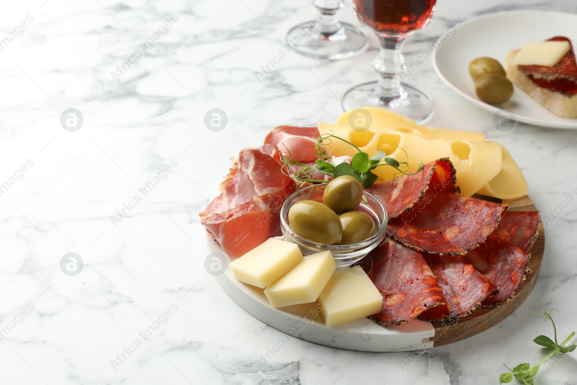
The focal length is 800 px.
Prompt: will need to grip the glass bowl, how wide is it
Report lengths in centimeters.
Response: around 8.4 cm

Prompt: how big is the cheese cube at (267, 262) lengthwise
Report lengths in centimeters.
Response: around 5.4 cm

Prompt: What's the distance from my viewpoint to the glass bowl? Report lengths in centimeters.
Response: around 62.0 cm

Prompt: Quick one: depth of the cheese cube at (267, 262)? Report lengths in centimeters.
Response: around 61.4 cm

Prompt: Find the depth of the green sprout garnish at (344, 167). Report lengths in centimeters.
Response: around 69.4 cm

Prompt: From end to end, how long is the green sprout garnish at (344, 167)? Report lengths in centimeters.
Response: around 12.2 cm

